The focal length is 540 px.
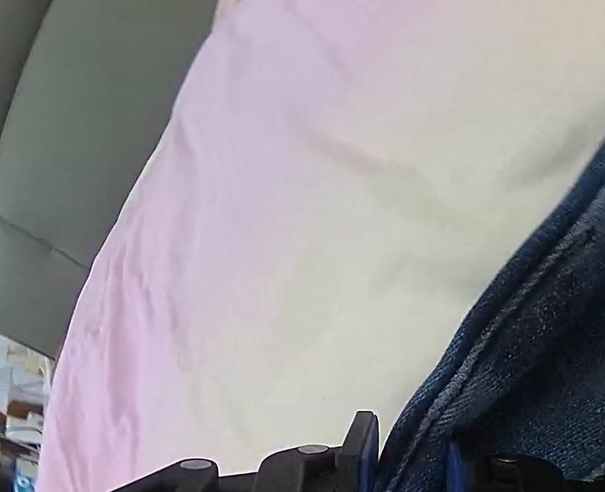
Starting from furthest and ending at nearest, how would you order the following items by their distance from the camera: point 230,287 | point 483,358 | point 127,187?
point 127,187 > point 230,287 > point 483,358

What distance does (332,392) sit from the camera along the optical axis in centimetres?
24.3

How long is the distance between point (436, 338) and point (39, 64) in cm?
83.4

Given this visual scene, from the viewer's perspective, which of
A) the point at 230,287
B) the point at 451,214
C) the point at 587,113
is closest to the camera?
the point at 587,113

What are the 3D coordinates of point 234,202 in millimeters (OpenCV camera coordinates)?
(-50, -32, 393)

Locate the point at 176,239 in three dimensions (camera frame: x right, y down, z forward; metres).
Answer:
(-0.112, -0.007, 0.467)

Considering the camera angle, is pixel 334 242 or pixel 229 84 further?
pixel 229 84

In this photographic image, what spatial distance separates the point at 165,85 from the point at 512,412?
2.435 ft

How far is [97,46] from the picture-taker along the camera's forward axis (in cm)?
75.4

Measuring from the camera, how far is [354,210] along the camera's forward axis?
27.5cm

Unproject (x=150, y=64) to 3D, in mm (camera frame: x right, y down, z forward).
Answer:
(-235, -271, 755)

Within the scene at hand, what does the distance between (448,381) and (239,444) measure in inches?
8.04

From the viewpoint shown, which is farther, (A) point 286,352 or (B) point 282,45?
(B) point 282,45

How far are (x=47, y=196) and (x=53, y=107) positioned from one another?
0.16 meters

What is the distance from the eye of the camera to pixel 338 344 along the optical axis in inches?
9.87

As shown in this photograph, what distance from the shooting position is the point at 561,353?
5.06 inches

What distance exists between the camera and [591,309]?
0.411ft

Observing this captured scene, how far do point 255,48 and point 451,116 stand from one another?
0.26 metres

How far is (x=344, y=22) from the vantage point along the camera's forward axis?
34.3cm

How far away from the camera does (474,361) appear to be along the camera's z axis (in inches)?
5.27

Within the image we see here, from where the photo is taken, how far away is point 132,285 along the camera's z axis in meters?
0.52

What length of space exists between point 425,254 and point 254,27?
1.074 feet

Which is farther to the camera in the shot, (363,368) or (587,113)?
(363,368)
